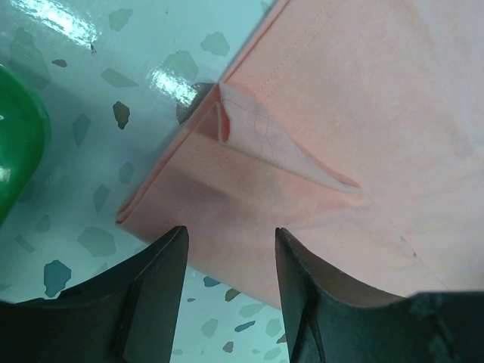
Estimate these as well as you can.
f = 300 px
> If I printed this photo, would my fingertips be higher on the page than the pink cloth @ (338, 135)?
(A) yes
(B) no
B
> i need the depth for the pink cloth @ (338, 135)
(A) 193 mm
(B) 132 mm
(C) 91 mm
A
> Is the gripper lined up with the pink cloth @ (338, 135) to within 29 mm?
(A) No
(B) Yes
A
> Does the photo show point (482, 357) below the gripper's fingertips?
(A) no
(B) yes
B
